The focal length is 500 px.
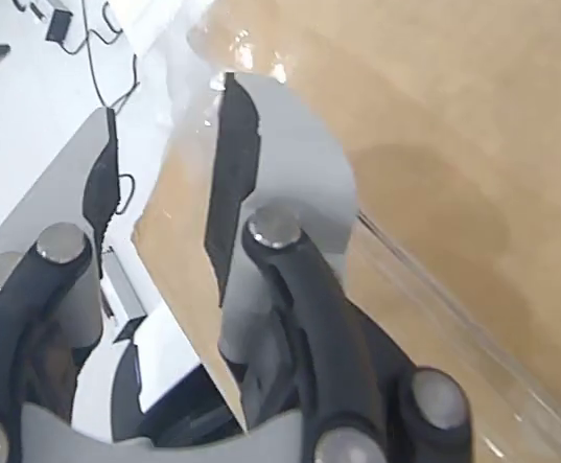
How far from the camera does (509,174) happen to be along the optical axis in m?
0.165

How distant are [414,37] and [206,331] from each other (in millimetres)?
165

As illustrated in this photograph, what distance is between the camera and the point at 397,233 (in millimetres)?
189

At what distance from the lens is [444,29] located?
0.546ft

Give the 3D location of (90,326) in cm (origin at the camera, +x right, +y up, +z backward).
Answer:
(-3.4, -1.7, -8.8)

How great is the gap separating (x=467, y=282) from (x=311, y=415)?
0.396 ft

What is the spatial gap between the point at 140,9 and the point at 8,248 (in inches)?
18.63

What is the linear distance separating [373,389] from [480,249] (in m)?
0.111

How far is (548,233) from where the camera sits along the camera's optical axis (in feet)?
0.531

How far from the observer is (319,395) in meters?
0.072

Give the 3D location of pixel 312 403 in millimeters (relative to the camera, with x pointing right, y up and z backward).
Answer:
(3, -22, -72)

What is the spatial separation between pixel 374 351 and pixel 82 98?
5.713 ft

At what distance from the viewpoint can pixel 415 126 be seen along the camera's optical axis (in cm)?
17.8

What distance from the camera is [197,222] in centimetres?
24.8

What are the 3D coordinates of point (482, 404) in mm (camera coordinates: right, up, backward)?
(62, -54, -185)

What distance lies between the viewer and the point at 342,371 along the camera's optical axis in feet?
0.246

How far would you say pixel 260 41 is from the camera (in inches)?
8.17

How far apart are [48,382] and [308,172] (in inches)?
2.29
